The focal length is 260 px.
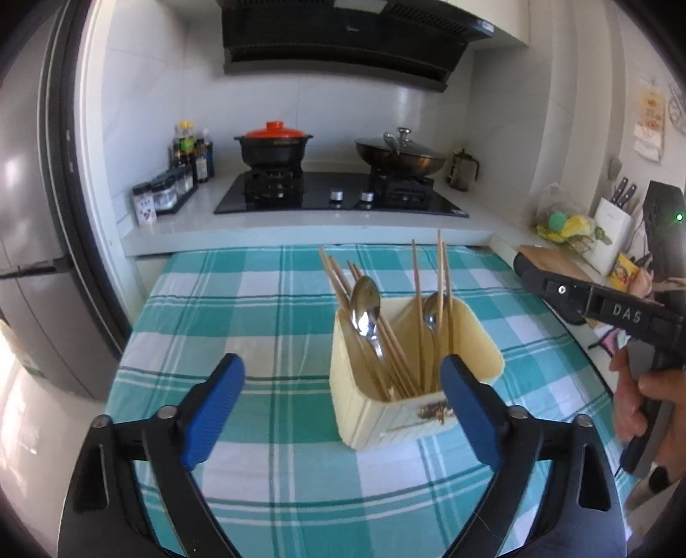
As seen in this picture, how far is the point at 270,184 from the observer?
28.89 inches

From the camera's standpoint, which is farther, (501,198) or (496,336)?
(501,198)

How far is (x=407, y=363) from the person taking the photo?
0.280 meters

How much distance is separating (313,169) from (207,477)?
1.075 m

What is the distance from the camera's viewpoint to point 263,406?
0.977 feet

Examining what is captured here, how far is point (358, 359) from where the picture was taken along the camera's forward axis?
27.7 cm

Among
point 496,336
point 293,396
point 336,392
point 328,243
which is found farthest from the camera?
point 328,243

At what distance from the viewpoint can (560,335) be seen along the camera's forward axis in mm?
429

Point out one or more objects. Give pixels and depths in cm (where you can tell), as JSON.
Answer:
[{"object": "fridge", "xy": [39, 258]}, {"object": "lidded wok", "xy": [399, 155], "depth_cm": 68.4}, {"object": "teal checked tablecloth", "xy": [266, 326], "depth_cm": 40.7}, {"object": "stove counter", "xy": [300, 223], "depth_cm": 58.9}, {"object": "cream utensil holder", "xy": [386, 412], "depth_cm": 19.8}, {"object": "red-lidded pot", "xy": [275, 146], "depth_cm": 66.4}]

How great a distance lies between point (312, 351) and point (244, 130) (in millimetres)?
939

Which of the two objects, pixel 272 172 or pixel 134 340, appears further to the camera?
pixel 272 172

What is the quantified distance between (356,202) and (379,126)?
52.3 centimetres

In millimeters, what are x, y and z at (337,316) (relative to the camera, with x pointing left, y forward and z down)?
(3, 264, 33)

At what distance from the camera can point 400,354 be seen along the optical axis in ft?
0.918

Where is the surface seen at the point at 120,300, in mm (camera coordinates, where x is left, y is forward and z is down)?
(571, 512, 43)

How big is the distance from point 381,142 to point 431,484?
0.856m

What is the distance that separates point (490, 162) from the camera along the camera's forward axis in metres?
0.893

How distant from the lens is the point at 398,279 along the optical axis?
1.785 feet
